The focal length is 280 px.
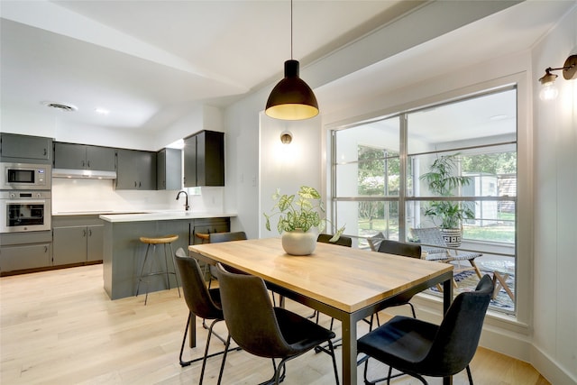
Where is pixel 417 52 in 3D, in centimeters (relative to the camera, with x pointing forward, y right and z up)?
(211, 98, 106)

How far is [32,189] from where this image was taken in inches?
170

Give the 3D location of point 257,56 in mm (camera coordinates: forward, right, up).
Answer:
(2797, -313, 1371)

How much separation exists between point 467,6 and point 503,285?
83.3 inches

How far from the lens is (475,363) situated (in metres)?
1.99

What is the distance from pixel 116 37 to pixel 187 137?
6.91 ft

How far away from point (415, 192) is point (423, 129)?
0.64 m

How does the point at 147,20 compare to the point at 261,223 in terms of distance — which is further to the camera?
the point at 261,223

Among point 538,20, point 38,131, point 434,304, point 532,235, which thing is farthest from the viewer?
point 38,131

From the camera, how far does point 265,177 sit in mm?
3582

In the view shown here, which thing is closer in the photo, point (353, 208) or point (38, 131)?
point (353, 208)

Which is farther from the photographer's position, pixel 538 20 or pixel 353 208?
pixel 353 208

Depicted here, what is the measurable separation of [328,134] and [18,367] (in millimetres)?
3549

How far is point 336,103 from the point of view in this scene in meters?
3.28

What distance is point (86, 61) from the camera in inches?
105

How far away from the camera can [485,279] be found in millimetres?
1288

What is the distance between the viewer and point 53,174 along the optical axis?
4875 millimetres

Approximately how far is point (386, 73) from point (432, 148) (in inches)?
34.9

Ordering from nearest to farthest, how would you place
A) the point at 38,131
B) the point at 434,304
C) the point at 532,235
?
the point at 532,235
the point at 434,304
the point at 38,131

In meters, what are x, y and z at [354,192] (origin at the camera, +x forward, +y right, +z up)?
(3.47, 0.83, 0.00)

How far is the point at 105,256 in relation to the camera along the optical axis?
3.43 m

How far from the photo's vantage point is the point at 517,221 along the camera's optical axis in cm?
212

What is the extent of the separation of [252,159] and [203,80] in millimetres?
1088
